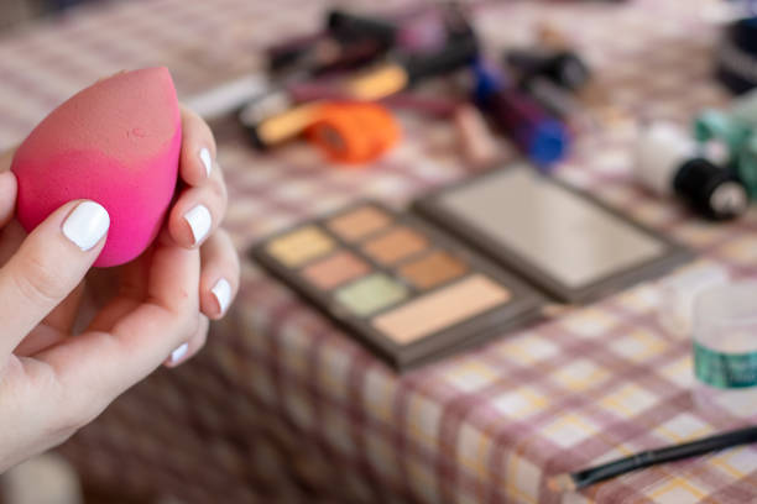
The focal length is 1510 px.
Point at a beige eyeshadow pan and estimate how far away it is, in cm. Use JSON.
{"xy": [442, 309], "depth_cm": 60.9}
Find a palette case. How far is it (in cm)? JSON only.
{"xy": [434, 341], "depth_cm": 59.0}
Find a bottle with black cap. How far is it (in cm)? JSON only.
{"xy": [687, 173], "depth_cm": 65.8}
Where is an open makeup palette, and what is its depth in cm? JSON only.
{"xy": [464, 261], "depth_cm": 63.5}
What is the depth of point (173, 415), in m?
0.732
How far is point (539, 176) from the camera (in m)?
0.690
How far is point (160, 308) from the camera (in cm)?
53.8
